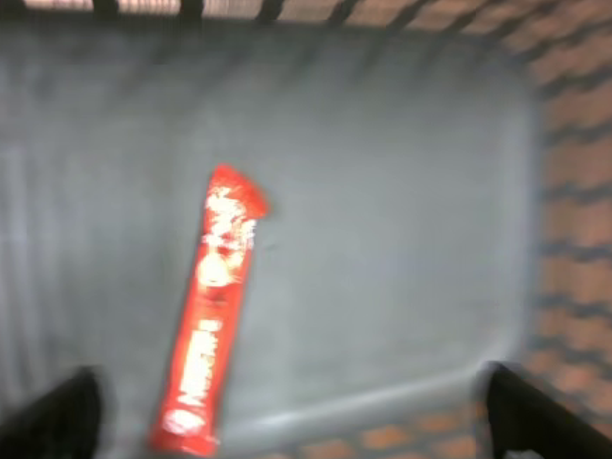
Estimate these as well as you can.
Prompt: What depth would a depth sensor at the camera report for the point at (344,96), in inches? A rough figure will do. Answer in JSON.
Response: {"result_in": 10}

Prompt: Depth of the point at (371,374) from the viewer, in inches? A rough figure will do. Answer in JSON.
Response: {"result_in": 11}

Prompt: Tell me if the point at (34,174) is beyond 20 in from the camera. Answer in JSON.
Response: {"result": false}

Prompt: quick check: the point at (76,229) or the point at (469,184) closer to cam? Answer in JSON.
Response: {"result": "point at (76,229)"}

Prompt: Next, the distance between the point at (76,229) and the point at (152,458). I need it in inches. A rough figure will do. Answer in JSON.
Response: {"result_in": 5}

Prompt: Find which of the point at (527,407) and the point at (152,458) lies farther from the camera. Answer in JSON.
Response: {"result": "point at (152,458)"}

